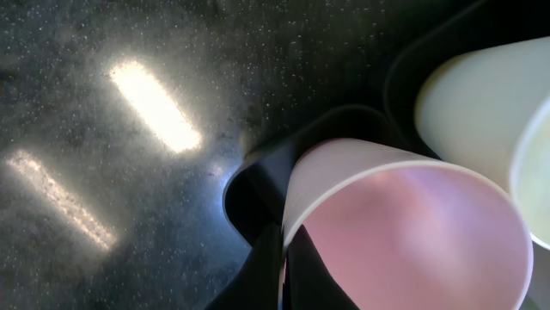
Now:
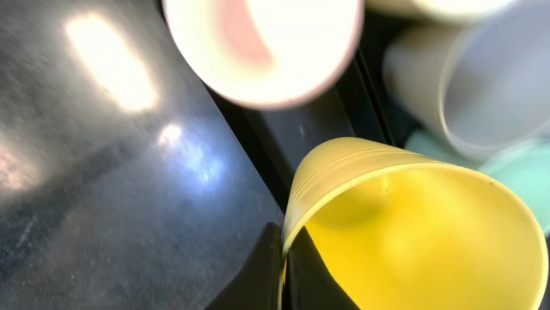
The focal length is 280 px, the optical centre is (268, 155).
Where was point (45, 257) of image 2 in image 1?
out of view
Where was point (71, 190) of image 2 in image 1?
out of view
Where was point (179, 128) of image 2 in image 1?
hidden
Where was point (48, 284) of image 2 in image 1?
out of view
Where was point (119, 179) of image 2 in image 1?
out of view
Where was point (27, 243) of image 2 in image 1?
out of view
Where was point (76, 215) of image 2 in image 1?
out of view
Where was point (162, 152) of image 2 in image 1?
hidden
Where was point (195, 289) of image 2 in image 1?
out of view
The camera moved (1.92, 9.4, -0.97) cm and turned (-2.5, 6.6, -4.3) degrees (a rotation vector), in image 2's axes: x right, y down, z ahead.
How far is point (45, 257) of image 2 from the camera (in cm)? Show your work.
Same point in image 1: out of view, so can't triangulate
Depth: about 23.3 cm
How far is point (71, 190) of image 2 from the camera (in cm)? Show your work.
Same point in image 1: out of view, so can't triangulate
Depth: about 21.5 cm
